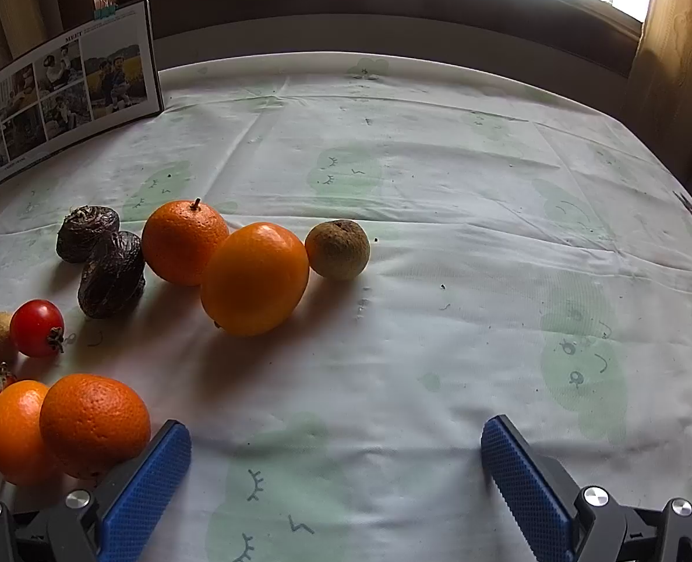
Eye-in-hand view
the depth at pixel (95,159)?
A: 15 inches
B: 10 inches
B: 10 inches
Tell me the distance between pixel (553,156) and pixel (95,159).
A: 30 inches
B: 16 inches
B: 16 inches
What's the depth of pixel (388,376) in this frame?
A: 11 inches
B: 5 inches
C: 2 inches
B: 5 inches
Length of the straight line joining pixel (199,549) and pixel (388,376)? Use inches. No need to be exact.
3 inches
What is the distance between the camera and pixel (199,549)?
A: 7 inches
B: 3 inches
B: 3 inches
Camera-wise, pixel (611,246) or pixel (306,145), which is closer?
A: pixel (611,246)
B: pixel (306,145)
A: pixel (611,246)
Give me the depth of pixel (269,131).
A: 20 inches
B: 10 inches
B: 10 inches
For this image, determine the depth of pixel (553,156).
A: 23 inches
B: 7 inches
C: 10 inches
D: 15 inches
C: 10 inches
